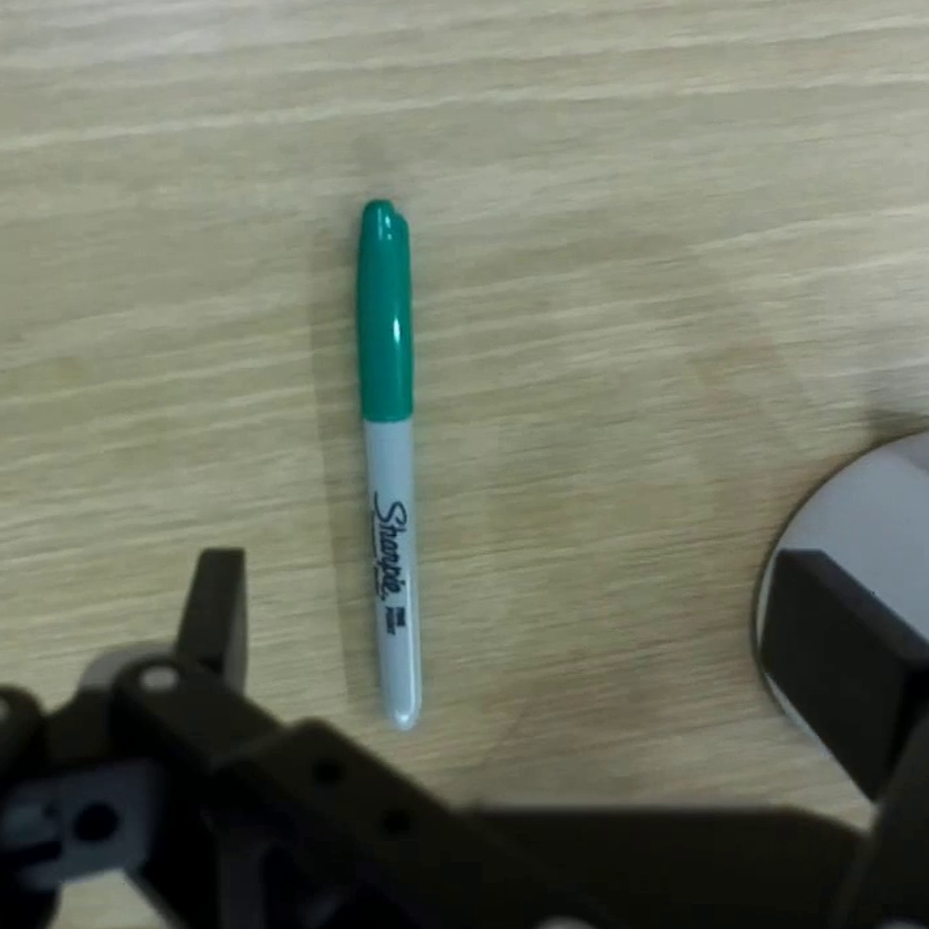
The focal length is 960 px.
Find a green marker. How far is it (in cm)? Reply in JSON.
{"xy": [381, 267], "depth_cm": 22.3}
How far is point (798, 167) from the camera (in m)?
0.24
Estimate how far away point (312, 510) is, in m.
0.25
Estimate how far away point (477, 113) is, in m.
0.23
